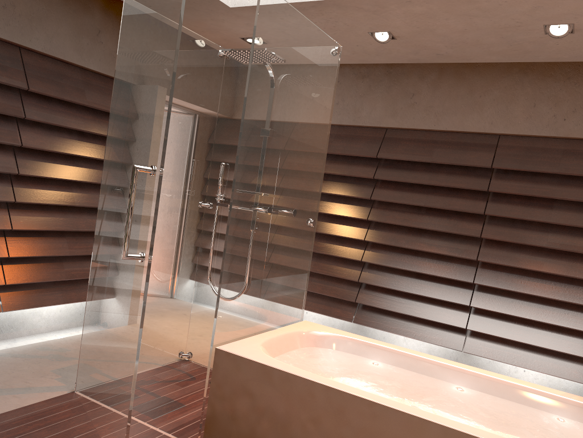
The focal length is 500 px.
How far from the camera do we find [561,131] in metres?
3.89

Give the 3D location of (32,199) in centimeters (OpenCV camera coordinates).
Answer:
(-181, -13, 352)

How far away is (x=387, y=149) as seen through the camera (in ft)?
14.9

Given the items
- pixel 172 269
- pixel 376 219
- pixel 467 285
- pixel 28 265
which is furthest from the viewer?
pixel 376 219

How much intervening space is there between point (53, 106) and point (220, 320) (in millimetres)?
2243

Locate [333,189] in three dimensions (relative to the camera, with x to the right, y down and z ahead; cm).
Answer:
(40, -28, 477)

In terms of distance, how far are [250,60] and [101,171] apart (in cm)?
220

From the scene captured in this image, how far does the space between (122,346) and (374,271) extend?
2.79 meters

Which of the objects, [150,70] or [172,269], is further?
[172,269]

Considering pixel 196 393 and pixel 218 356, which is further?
pixel 196 393

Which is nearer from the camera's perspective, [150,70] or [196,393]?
[150,70]

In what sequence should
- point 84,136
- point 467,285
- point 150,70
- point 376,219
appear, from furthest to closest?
point 376,219, point 467,285, point 84,136, point 150,70

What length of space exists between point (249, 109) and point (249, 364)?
46.1 inches

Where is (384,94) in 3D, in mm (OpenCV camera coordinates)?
(849, -1135, 4607)

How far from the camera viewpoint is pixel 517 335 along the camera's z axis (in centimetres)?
395

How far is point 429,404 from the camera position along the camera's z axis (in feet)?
7.40

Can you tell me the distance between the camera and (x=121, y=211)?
243 cm

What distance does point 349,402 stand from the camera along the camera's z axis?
2030 mm

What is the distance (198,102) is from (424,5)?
154 cm

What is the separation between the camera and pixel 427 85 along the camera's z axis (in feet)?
14.5

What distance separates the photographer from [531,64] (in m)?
4.01

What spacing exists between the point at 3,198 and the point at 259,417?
2318 millimetres

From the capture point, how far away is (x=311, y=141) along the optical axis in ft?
9.58
